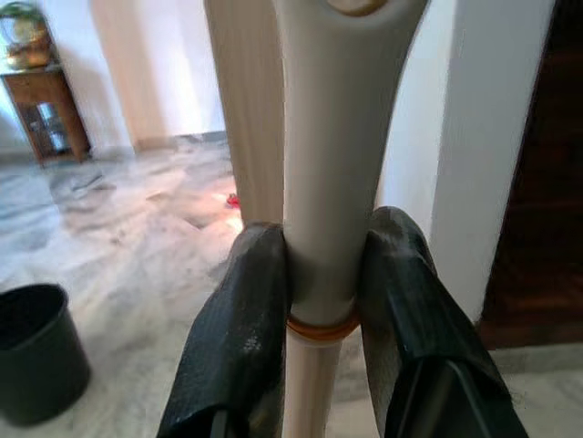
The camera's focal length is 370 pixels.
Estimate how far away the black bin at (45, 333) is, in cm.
87.5
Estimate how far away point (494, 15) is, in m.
0.515
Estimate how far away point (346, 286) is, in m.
0.090
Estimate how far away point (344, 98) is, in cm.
6.4
